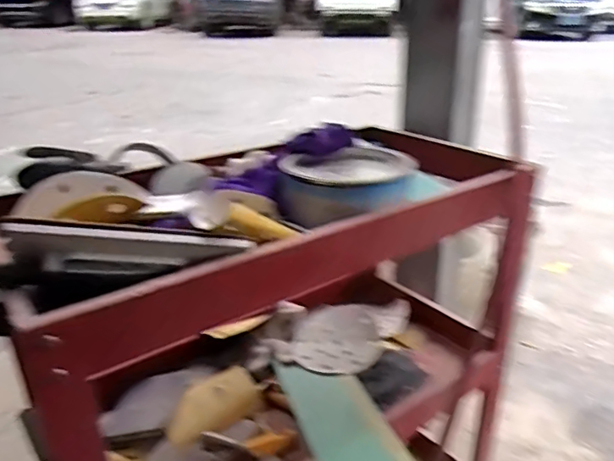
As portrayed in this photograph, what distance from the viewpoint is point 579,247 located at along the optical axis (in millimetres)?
2007

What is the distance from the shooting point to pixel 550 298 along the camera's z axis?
1.788m

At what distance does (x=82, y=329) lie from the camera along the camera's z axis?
39.2 centimetres

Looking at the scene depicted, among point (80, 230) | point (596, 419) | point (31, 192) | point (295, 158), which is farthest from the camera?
point (596, 419)

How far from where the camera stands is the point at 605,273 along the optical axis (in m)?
1.877

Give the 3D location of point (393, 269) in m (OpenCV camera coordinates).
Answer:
(0.174, 0.078, 1.046)

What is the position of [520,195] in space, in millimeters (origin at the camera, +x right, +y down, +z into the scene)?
(284, -47, 688)

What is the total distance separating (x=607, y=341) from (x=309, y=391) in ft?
3.842

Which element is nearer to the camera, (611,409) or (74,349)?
(74,349)

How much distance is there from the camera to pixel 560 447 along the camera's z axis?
45.59 inches

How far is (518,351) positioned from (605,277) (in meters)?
0.646

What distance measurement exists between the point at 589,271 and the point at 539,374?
2.304 ft

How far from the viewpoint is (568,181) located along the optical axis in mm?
2587

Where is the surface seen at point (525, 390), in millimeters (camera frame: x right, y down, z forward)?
(560, 409, 1316)

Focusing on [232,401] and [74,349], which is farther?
[232,401]

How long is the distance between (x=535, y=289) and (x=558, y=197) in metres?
0.796

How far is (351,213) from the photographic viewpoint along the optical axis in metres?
0.570

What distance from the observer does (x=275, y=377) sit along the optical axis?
824mm

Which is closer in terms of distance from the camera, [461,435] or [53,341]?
[53,341]

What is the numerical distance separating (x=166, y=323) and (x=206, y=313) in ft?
0.121

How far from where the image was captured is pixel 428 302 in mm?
1014

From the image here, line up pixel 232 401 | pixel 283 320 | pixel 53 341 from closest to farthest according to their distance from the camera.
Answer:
pixel 53 341, pixel 232 401, pixel 283 320

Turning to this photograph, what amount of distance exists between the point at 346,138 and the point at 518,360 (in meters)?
1.062
